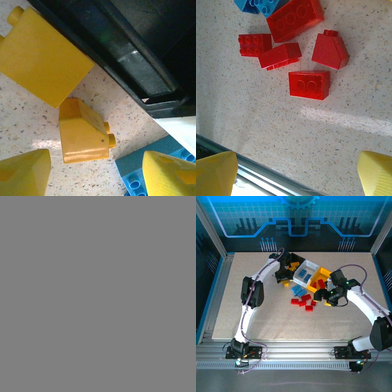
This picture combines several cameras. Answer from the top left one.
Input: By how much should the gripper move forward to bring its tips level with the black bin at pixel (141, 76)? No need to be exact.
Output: roughly 1 centimetre
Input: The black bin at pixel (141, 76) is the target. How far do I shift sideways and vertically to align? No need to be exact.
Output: right by 2 centimetres, up by 4 centimetres
